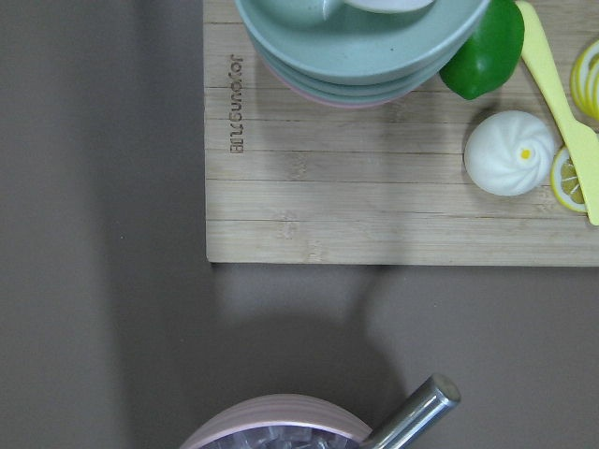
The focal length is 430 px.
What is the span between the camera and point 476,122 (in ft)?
1.05

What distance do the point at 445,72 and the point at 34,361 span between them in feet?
1.28

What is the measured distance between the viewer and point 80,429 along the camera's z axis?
1.205ft

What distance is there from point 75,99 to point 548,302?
405mm

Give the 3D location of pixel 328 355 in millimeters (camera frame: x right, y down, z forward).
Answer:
(23, 110, 357)

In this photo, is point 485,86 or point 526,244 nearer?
point 485,86

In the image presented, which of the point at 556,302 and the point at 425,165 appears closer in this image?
the point at 425,165

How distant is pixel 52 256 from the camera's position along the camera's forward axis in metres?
0.35

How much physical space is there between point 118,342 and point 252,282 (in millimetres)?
122

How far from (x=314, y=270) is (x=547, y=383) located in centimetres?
21.6

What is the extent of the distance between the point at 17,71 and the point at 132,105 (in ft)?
0.30

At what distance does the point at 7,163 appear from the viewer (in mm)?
336

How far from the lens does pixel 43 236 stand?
344mm

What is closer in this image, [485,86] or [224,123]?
[485,86]

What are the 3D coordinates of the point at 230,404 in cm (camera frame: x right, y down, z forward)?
(-5.9, 15.3, 36.3)

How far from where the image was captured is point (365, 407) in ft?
1.19

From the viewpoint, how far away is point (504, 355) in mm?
356

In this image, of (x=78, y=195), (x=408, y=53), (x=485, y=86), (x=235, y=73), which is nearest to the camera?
(x=408, y=53)

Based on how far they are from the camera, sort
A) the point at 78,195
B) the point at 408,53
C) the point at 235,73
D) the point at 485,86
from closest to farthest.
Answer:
1. the point at 408,53
2. the point at 485,86
3. the point at 235,73
4. the point at 78,195

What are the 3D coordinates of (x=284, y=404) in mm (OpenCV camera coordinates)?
(-11, 123, 292)

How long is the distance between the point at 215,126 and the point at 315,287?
0.15 metres

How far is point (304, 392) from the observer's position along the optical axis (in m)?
0.36

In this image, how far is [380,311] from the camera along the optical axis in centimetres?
35.1
